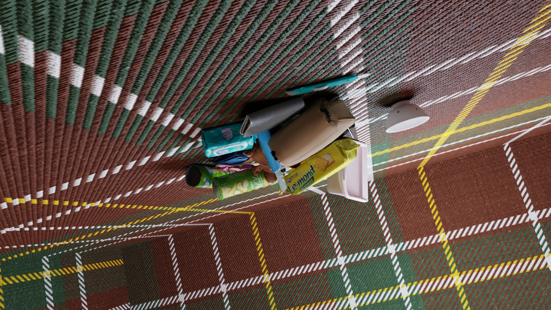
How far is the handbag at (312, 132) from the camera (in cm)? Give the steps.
Opposite edges: (276, 157), (345, 103)
Real size across the view: about 20.3 cm
Size in the image = sqrt((345 - 276)^2 + (157 - 103)^2) = 88 px
Focal length: about 390 px
Depth = focal length * real size / size in the image = 390 * 20.3 / 88 = 90.0 cm
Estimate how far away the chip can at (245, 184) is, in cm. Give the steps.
Opposite edges: (213, 193), (277, 180)
Real size across the view: about 19.5 cm
Size in the image = sqrt((277 - 213)^2 + (193 - 180)^2) = 65 px
Depth = focal length * real size / size in the image = 390 * 19.5 / 65 = 117.0 cm
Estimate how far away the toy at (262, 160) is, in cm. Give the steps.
Opposite edges: (254, 143), (298, 166)
Real size across the view: about 13.5 cm
Size in the image = sqrt((298 - 254)^2 + (166 - 143)^2) = 50 px
Depth = focal length * real size / size in the image = 390 * 13.5 / 50 = 105.3 cm
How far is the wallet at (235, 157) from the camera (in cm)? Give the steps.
Opposite edges: (213, 162), (250, 155)
Real size across the view: about 11.4 cm
Size in the image = sqrt((250 - 213)^2 + (162 - 155)^2) = 38 px
Depth = focal length * real size / size in the image = 390 * 11.4 / 38 = 117.0 cm
